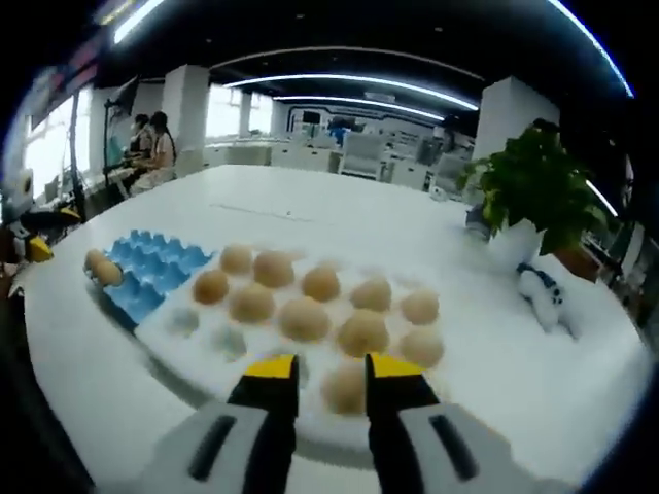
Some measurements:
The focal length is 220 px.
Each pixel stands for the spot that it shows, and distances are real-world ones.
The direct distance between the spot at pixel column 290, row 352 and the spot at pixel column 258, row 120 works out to 7109 millimetres.
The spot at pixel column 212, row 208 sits 467 millimetres from the camera.
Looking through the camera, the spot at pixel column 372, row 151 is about 2268 millimetres away.
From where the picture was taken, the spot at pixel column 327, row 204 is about 564 millimetres away.
